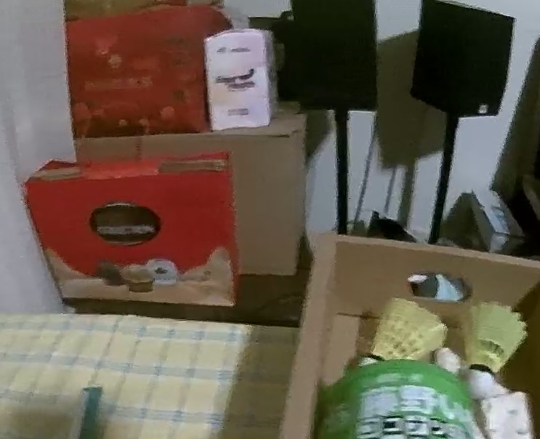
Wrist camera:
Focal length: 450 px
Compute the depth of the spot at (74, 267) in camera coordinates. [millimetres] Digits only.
671
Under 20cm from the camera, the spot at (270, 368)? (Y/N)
N
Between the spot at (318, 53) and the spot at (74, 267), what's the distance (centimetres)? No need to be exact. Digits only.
52
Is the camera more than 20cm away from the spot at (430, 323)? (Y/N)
Y
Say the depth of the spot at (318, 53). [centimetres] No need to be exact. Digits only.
70
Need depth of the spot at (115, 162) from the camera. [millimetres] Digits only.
648
